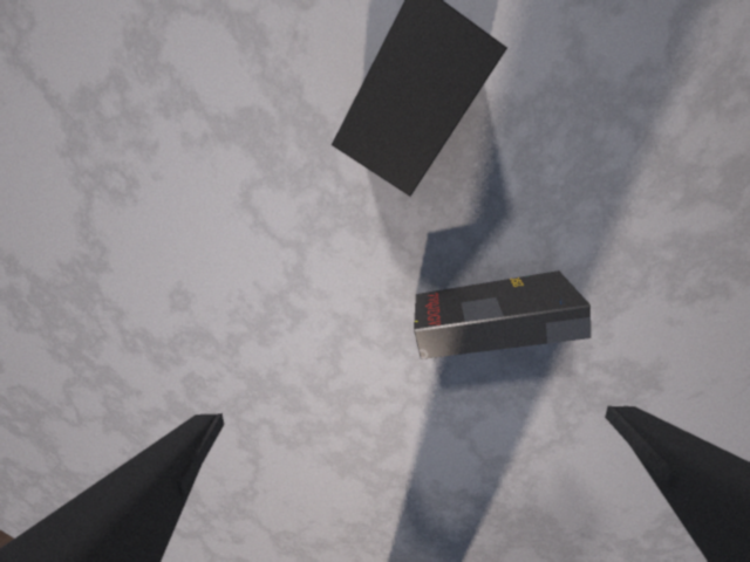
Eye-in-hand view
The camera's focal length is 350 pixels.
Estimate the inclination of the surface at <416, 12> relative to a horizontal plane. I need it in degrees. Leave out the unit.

0

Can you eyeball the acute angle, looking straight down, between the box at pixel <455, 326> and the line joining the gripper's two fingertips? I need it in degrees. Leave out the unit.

13

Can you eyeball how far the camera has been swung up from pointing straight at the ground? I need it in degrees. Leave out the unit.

25

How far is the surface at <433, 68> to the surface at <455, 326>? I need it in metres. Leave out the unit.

0.121

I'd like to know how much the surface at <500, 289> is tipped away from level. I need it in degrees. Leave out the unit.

90

